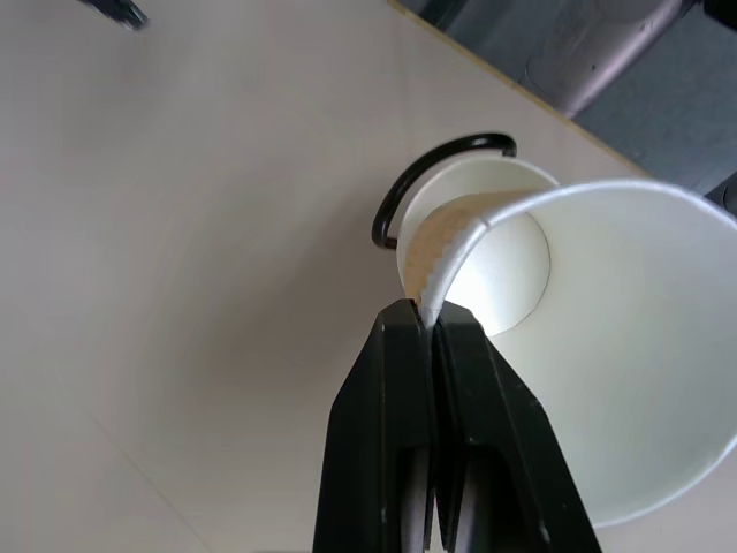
From this vantage point, how far off is the spot at (427, 308)? A rough figure will do. Tell me briefly.
Answer:
About 8 cm from the camera.
From this vantage point, how far off is the spot at (416, 20)? A rough figure will do. Tell me briefly.
Answer:
About 29 cm from the camera.
From this vantage point, how far off is the spot at (498, 313)? A rough figure will do. Tell me briefly.
Answer:
About 18 cm from the camera.
